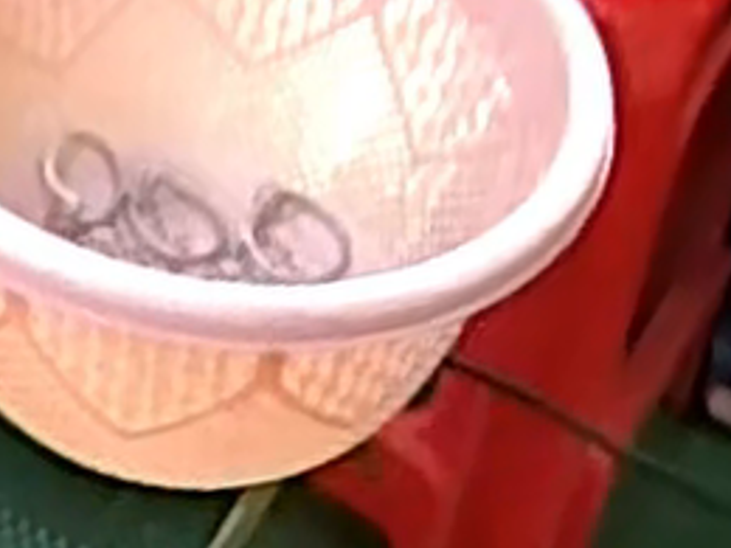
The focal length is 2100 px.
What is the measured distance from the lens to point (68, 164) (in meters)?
0.493

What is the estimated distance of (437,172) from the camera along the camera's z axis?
475 millimetres

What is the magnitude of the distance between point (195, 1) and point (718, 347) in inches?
37.76

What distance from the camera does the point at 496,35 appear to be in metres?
0.462

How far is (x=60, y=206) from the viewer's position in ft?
1.585

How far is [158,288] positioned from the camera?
37.4cm

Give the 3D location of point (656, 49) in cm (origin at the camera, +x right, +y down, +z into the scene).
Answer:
(13.5, -10.5, 102.0)

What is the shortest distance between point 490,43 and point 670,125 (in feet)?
1.959

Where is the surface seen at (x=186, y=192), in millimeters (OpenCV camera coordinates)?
(-42, -19, 497)

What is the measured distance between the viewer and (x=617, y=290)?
3.642ft

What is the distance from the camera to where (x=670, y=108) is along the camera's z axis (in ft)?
3.397

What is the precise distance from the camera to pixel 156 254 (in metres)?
0.489

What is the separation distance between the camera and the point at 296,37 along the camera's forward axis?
19.20 inches

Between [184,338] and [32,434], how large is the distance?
0.067 meters

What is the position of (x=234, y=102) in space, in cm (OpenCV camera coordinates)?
(-3.1, -4.0, 49.5)

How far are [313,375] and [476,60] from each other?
0.325 feet
